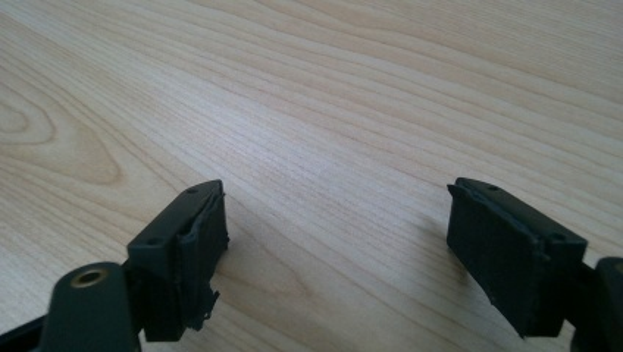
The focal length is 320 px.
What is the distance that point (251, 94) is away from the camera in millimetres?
143

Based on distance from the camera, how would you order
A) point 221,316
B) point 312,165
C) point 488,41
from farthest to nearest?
point 488,41
point 312,165
point 221,316

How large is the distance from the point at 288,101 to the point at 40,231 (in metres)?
0.107

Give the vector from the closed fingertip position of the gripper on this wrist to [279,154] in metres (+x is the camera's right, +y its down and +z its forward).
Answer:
(-0.021, -0.015, 0.017)

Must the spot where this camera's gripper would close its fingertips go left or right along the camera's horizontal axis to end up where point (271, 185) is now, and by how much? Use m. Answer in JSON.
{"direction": "left", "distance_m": 0.024}

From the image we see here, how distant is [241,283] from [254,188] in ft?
0.116

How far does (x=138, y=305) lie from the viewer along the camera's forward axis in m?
0.062

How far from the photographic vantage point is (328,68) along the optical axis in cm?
15.0

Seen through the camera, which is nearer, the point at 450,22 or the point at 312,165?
the point at 312,165

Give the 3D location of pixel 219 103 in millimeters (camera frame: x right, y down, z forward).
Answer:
(-40, -32, 141)

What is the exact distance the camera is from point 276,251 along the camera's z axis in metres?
0.112

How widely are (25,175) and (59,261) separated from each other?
0.043 m

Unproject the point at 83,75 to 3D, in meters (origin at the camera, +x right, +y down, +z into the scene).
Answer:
(-0.107, -0.047, 0.149)

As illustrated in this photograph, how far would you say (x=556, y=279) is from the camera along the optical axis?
0.204 ft

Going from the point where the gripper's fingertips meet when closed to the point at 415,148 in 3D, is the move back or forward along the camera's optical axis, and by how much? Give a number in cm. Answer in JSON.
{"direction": "forward", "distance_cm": 1.8}

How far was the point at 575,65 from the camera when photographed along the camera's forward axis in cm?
15.0

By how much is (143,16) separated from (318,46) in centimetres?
9.3

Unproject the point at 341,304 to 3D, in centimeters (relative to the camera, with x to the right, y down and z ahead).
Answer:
(1.0, 4.2, 10.4)

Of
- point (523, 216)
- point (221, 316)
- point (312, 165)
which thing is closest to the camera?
point (523, 216)

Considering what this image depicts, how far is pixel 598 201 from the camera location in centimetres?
11.8

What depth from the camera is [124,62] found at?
15.0 cm

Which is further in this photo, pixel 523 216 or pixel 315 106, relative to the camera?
pixel 315 106

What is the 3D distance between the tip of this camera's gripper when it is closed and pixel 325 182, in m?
0.012

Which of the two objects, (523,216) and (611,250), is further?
(611,250)

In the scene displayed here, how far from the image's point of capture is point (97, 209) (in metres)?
0.120

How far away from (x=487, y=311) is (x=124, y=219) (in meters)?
0.131

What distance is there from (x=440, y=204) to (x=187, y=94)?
11.6 centimetres
